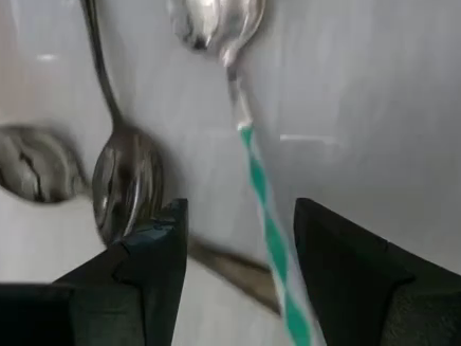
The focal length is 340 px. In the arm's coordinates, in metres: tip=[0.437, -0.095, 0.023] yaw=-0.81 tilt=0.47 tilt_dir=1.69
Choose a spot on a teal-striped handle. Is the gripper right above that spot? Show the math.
Teal-striped handle: at (259, 181)
Going straight down, the gripper lands at: (255, 205)
Gap right in the image ≈ 0.000 m
Gap up in the image ≈ 0.009 m
Image right, in the arm's axes = (cos(yaw), sin(yaw)) = (cos(-0.81), sin(-0.81)) = (0.689, -0.724)
Image up, in the arm's axes = (-sin(yaw), cos(yaw)) = (0.724, 0.689)
Move = gap right · image right + gap up · image up = 0.000 · (0.689, -0.724) + 0.009 · (0.724, 0.689) = (0.007, 0.006) m
New position = tip + move = (0.437, -0.095) + (0.007, 0.006) = (0.444, -0.089) m
Distance to move = √(0.007² + 0.006²) = 0.009 m
Lined up (within 0.02 m)? 0.009 < 0.02, so yes
